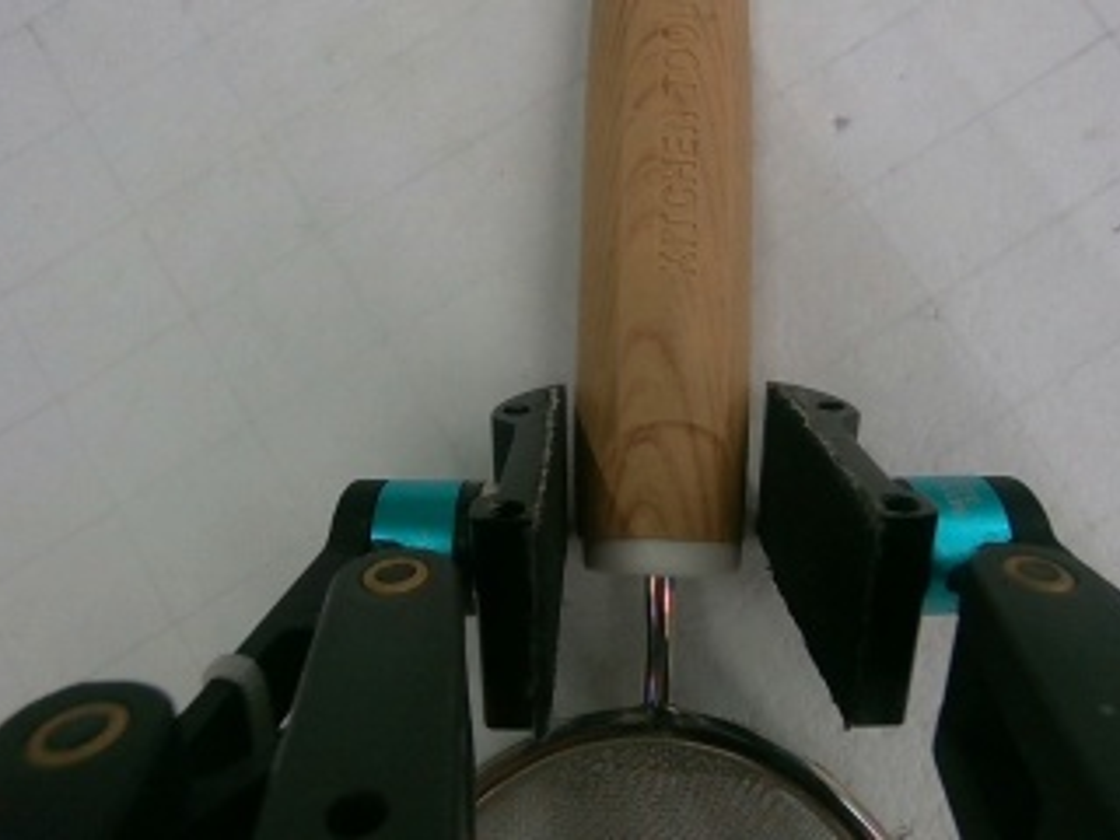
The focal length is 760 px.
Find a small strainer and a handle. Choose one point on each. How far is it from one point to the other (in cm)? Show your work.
Small strainer: at (652, 771), depth ≈ 9.0 cm
Handle: at (666, 215), depth ≈ 8.9 cm
Offset in the image plane ≈ 6.6 cm
Depth offset = 9.0 − 8.9 = 0.1 cm
Total distance = √(offset in the image plane² + depth offset²) = √(6.6² + 0.1²) = 6.6 cm
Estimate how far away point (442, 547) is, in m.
0.071
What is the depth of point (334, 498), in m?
0.110
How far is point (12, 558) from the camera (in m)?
0.112
